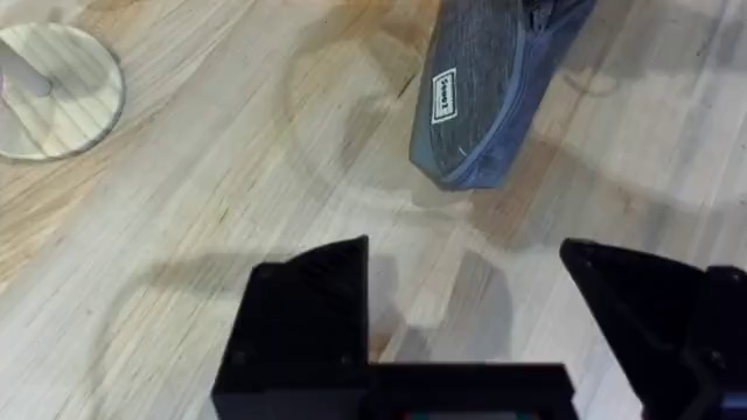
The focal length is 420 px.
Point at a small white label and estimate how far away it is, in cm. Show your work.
Pixel: (445, 81)
Endpoints: (444, 72), (444, 120)
Size in the image = 120 − 72 = 48 px
True size ≈ 3.6 cm
Distance = focal length × true size / size in the image = 420 × 3.6 / 48 = 31.5 cm
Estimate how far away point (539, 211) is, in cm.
34.3
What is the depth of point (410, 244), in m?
0.319
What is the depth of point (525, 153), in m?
0.353
